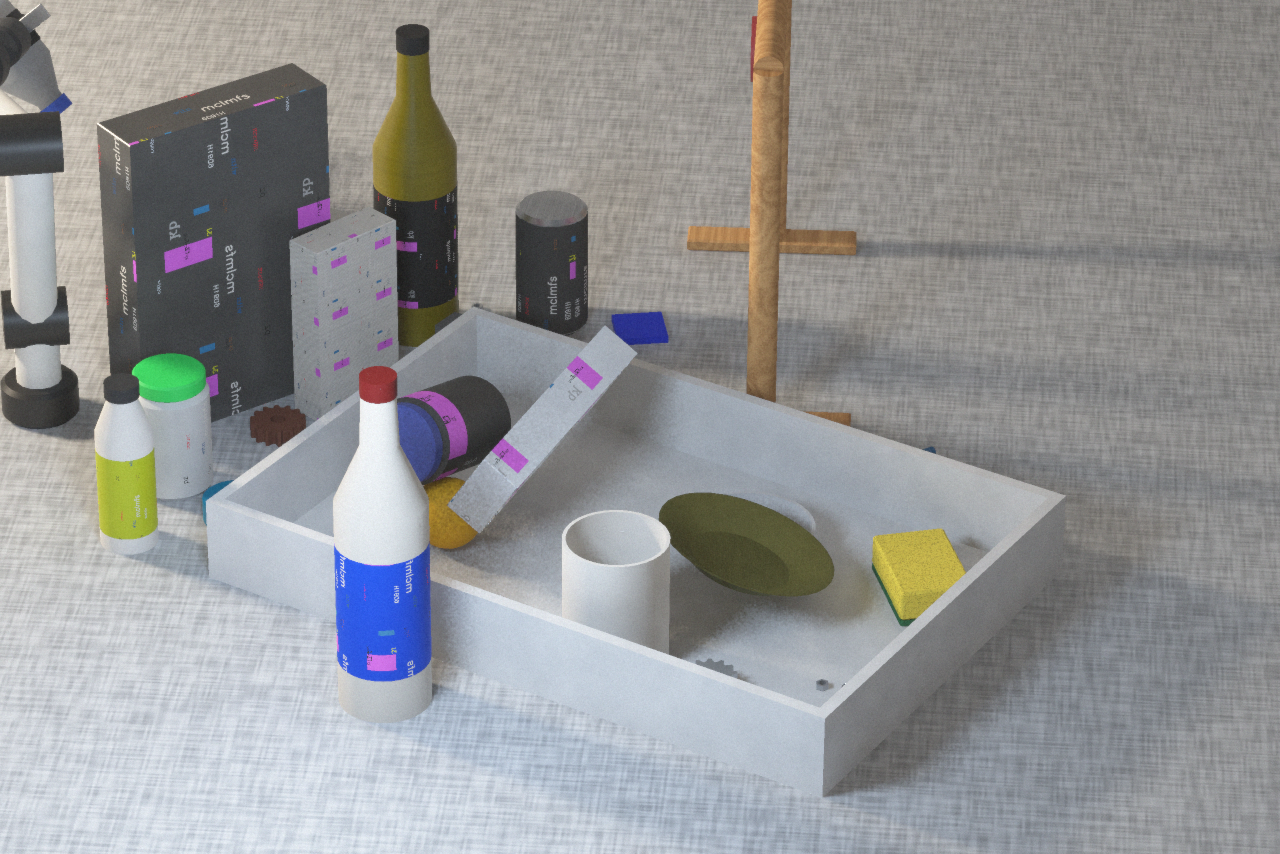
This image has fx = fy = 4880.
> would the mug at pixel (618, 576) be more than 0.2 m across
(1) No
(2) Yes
(1)
